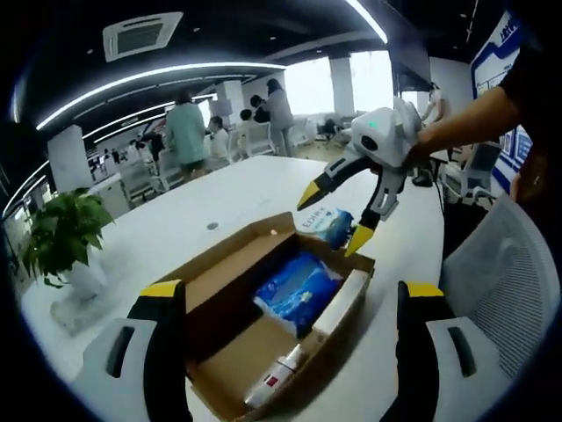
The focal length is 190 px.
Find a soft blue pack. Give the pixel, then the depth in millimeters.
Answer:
[295,290], 255 millimeters

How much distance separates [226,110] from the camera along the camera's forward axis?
353.2cm

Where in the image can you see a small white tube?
(277, 373)

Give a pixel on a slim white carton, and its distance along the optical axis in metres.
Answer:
(344, 304), 0.217 metres

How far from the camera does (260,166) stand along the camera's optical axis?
105.1 cm

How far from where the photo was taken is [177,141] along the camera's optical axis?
177.2 centimetres

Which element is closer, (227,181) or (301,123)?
(227,181)

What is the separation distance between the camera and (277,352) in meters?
0.212

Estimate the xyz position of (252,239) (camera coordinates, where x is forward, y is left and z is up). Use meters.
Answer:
(0.443, 0.090, -0.087)

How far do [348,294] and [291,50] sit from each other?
17.795 ft

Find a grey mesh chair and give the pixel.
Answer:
(502, 274)

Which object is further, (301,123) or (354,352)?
(301,123)

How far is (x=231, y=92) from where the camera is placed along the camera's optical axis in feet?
17.710

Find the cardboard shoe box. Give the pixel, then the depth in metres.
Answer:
[230,264], 0.355 metres

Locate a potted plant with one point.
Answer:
[61,233]

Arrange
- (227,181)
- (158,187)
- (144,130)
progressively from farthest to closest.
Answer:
1. (144,130)
2. (158,187)
3. (227,181)

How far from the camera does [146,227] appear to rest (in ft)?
1.887

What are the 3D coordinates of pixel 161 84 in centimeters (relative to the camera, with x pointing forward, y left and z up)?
(343.3, 356.1, 330.3)

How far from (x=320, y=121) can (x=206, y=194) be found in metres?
4.579

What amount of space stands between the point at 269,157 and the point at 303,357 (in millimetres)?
1150

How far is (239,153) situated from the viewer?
2982 millimetres

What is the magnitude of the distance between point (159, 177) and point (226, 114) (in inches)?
86.43

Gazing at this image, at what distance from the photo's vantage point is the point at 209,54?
3.035 m
